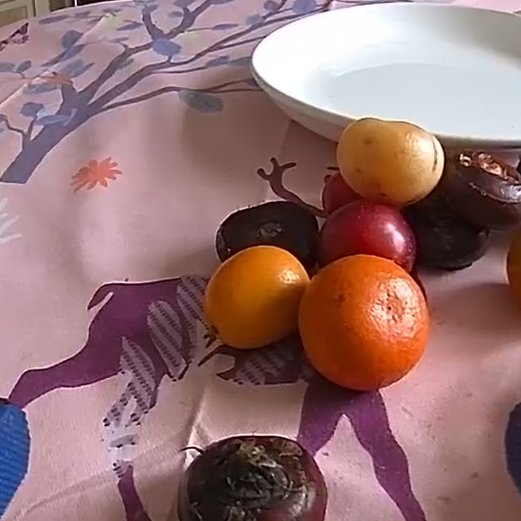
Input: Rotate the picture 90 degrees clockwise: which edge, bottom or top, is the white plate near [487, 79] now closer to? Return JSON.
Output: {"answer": "bottom"}
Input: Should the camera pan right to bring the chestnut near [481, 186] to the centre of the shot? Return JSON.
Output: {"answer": "yes"}
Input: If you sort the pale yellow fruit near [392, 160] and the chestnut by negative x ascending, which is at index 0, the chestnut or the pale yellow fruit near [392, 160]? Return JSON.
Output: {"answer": "the chestnut"}
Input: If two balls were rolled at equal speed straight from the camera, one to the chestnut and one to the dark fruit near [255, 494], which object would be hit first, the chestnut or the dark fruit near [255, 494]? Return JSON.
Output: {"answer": "the dark fruit"}
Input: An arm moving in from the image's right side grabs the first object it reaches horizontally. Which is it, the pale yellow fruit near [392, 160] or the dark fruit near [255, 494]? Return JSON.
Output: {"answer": "the pale yellow fruit"}
